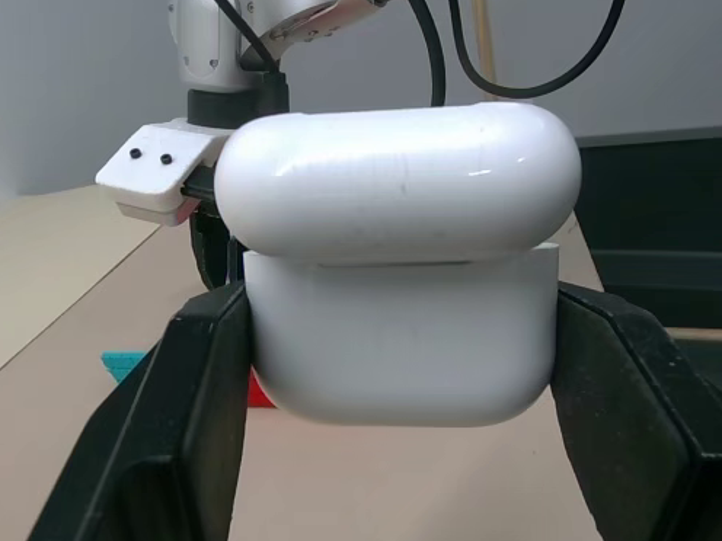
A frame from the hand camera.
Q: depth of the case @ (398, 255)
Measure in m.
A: 0.079 m
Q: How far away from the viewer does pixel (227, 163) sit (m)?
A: 0.077 m
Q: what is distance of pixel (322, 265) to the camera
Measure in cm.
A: 8.6 cm
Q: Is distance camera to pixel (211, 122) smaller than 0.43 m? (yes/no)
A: Yes
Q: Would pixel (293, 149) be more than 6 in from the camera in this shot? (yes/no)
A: No
